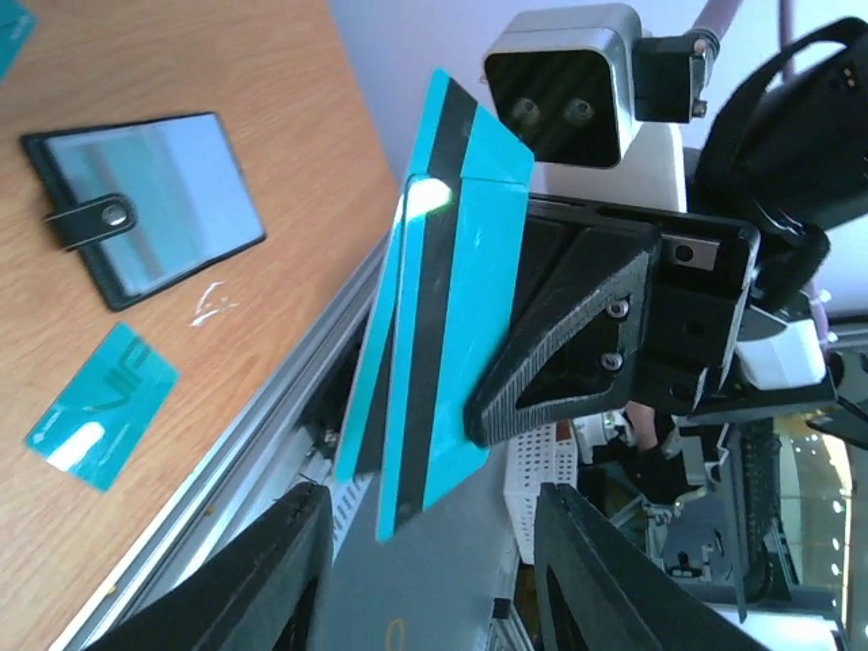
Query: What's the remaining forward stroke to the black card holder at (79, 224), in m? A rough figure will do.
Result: 0.20 metres
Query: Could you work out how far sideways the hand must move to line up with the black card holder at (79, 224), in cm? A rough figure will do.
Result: Left 19 centimetres
